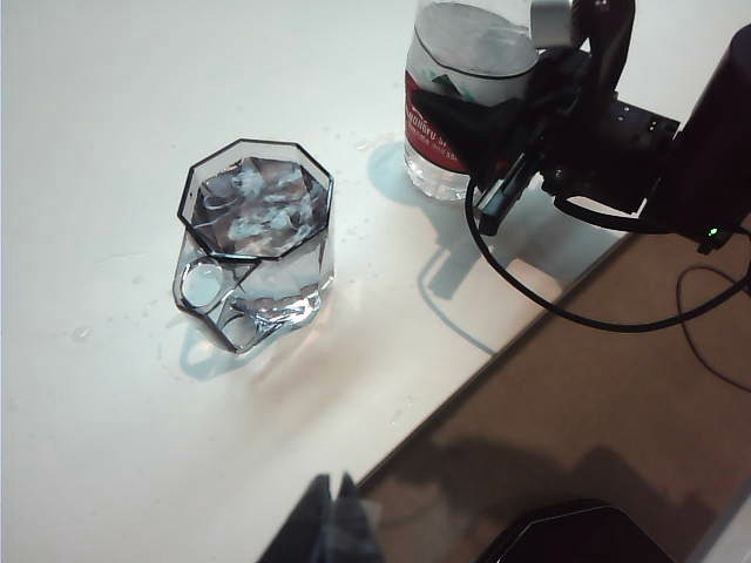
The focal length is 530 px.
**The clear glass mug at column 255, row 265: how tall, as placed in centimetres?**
It's 10.0 cm tall.

